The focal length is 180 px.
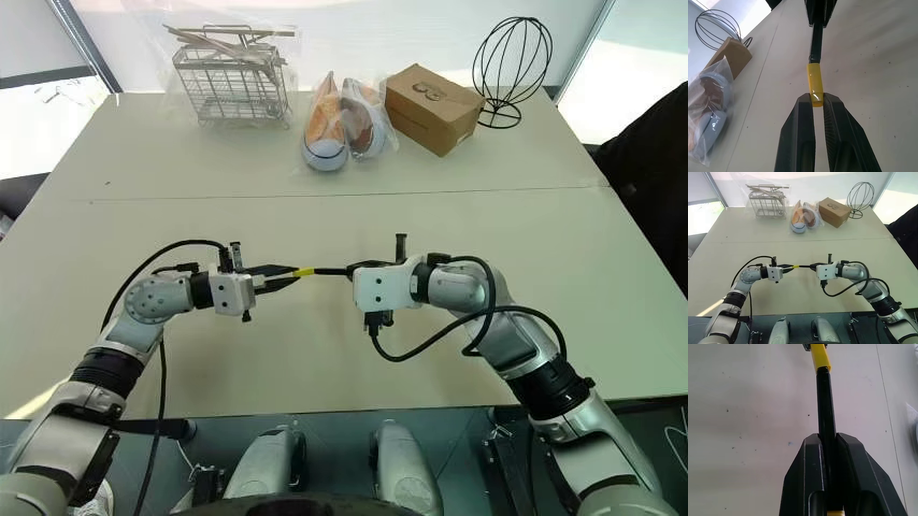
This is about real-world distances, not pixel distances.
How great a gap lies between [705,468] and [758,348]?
0.410ft

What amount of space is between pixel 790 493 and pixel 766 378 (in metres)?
0.136

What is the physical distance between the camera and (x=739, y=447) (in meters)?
0.138

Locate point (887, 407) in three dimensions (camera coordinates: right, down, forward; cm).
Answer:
(15.2, -4.0, 31.7)

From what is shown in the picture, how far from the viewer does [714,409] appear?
0.134m

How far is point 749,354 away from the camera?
6.63 inches

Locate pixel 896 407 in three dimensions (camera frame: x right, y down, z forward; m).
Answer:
(0.180, -0.043, 0.339)

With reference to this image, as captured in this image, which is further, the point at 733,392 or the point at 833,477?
the point at 733,392

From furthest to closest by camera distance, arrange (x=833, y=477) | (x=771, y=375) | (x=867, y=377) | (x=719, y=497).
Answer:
(x=867, y=377)
(x=771, y=375)
(x=719, y=497)
(x=833, y=477)

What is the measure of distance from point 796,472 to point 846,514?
27mm

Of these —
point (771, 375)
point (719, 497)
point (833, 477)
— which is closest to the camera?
point (833, 477)

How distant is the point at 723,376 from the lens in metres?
0.146

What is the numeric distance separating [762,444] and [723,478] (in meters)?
0.040

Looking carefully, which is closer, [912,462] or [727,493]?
[727,493]

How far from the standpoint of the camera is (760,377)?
0.553ft

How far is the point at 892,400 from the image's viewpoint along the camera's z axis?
1.092ft

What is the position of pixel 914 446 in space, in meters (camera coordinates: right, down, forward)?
(0.218, 0.033, 0.344)

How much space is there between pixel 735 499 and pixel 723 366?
10.8 centimetres

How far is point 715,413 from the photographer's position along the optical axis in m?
0.134

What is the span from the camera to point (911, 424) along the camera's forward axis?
1.192 feet

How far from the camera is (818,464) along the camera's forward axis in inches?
2.58

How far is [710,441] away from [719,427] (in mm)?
13

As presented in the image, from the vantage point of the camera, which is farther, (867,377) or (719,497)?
(867,377)
